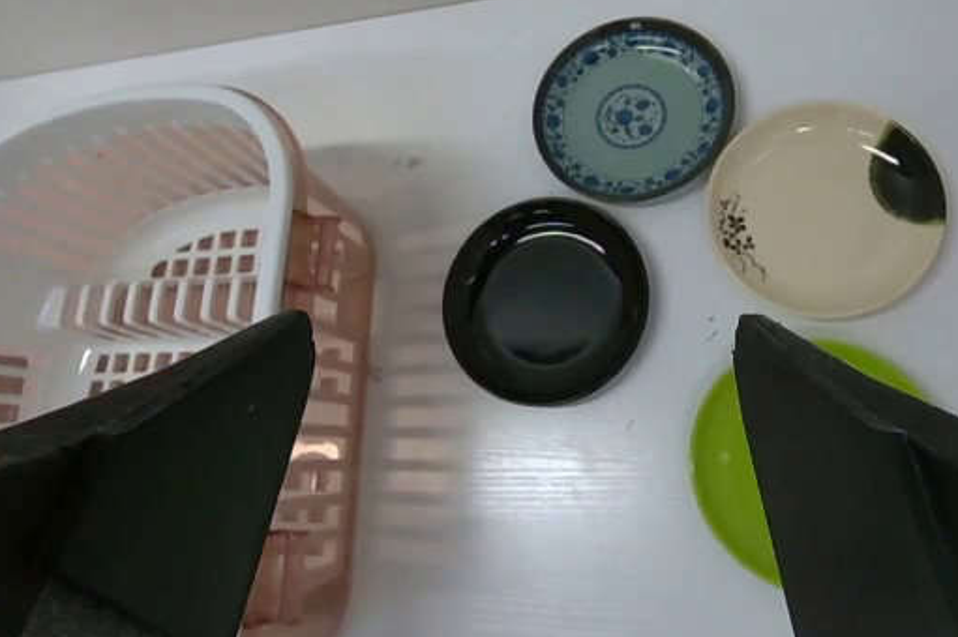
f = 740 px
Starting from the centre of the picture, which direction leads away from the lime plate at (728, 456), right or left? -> left
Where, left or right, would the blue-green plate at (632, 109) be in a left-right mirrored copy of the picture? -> left
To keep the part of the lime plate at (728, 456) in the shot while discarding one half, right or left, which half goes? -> left
